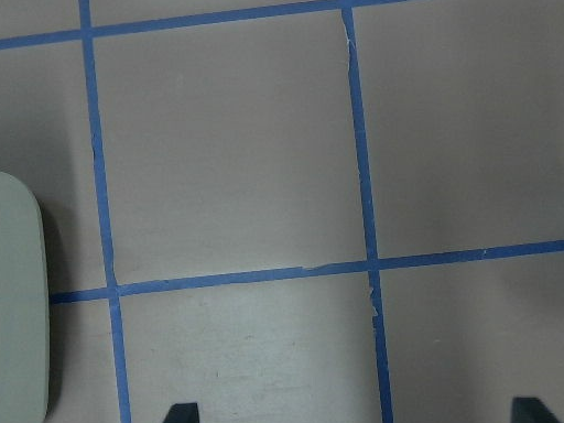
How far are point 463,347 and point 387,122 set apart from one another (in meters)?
0.215

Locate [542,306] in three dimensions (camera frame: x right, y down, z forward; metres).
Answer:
(0.234, 0.085, 0.443)

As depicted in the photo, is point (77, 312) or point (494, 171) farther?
point (77, 312)

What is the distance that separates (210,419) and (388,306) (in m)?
0.193

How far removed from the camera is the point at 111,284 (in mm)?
481

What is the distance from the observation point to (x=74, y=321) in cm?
48.4

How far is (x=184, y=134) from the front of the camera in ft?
1.572

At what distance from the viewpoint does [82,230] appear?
485 millimetres

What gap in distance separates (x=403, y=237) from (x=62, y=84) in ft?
1.134

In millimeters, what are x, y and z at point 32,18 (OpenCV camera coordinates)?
(-232, -180, 496)

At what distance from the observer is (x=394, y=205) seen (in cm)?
45.9

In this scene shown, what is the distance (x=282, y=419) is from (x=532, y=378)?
0.229 metres

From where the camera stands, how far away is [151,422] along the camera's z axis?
47.5 cm

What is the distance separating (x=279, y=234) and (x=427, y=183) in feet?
0.468

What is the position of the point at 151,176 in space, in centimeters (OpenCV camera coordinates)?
(-12.0, -3.2, 48.1)

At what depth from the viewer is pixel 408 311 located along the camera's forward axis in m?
0.455

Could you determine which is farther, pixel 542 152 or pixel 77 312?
pixel 77 312

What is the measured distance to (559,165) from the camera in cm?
44.5

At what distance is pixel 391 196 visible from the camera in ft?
1.506

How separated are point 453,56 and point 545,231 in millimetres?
178
